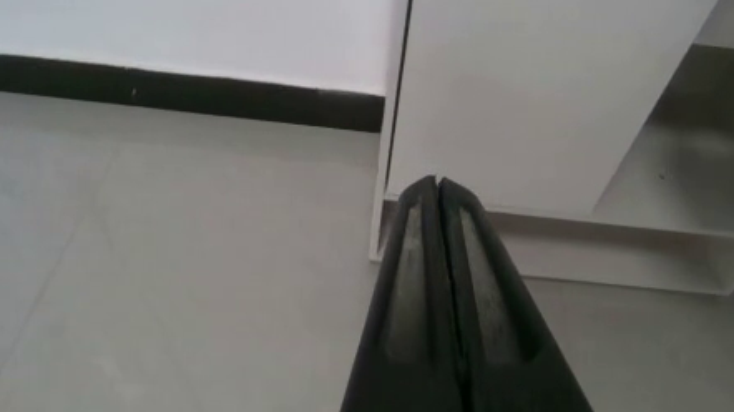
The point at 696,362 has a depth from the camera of 717 mm.
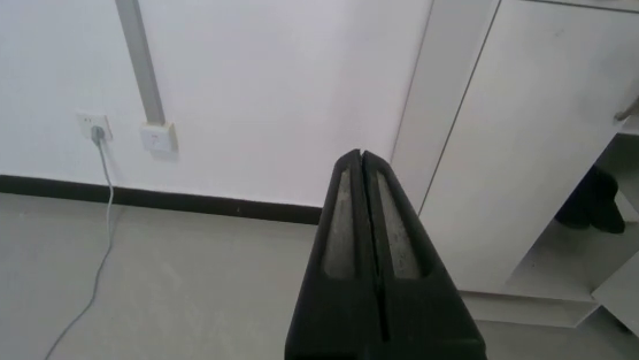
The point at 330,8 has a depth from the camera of 769 mm.
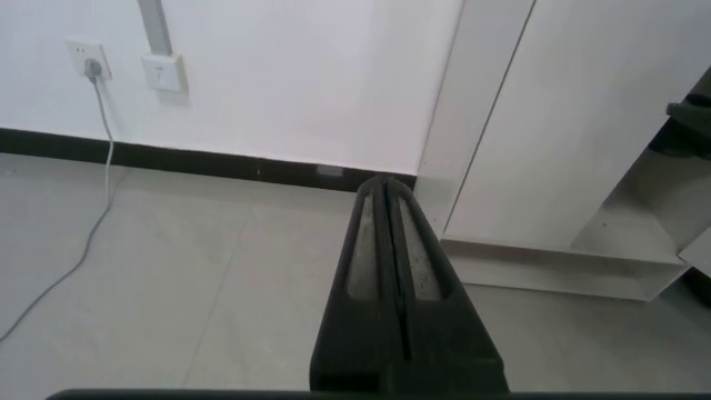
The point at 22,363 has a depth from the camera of 610 mm.
